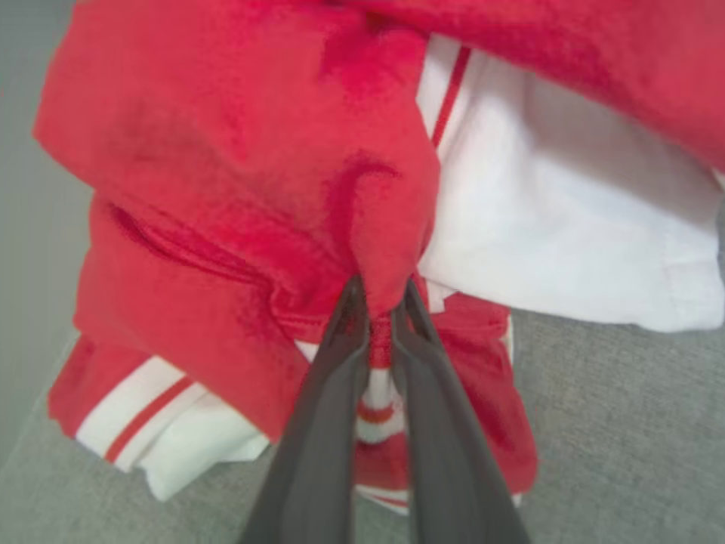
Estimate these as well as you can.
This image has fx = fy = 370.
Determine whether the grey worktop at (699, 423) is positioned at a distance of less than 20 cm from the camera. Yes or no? Yes
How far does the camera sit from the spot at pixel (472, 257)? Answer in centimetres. 10.2
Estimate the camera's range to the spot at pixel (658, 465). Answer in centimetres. 9.8
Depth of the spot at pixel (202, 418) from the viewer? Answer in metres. 0.104
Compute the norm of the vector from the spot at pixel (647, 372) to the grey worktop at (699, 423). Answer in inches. 0.8
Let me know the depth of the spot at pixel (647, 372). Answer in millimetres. 104
